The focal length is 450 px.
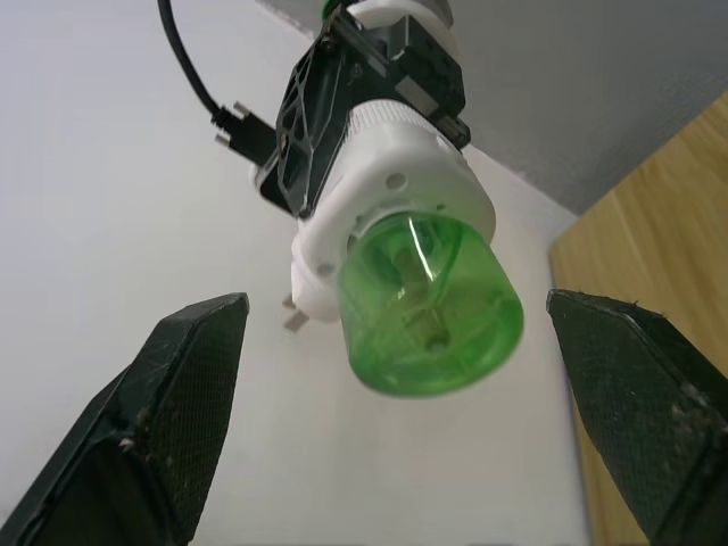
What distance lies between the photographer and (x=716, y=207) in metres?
0.380

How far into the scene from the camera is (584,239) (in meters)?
0.534

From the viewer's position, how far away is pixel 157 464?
2.44 inches

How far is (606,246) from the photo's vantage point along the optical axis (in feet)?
1.605

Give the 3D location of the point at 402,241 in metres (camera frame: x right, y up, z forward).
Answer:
(0.010, 0.008, 0.115)

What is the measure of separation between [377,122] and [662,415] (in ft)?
0.322

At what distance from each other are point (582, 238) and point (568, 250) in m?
0.024

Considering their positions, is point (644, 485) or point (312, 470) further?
point (312, 470)

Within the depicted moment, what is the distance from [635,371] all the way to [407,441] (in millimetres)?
249

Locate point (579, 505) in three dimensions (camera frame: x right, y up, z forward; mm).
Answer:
(166, -176, 337)

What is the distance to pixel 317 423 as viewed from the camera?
0.278 meters

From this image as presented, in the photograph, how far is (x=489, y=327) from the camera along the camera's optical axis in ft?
0.368

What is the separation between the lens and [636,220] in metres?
0.468

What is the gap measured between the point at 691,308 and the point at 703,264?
0.138 feet

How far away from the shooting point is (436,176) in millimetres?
121

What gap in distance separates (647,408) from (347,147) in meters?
0.096

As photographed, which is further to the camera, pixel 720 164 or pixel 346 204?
pixel 720 164

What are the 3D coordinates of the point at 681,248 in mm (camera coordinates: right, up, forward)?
(281, 22, 389)

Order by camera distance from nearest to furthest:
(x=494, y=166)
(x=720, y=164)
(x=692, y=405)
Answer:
1. (x=692, y=405)
2. (x=720, y=164)
3. (x=494, y=166)

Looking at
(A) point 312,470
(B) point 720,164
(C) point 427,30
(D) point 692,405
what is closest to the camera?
(D) point 692,405

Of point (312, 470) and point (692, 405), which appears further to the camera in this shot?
point (312, 470)

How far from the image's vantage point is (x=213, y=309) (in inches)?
3.32

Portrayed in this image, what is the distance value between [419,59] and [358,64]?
0.079 feet
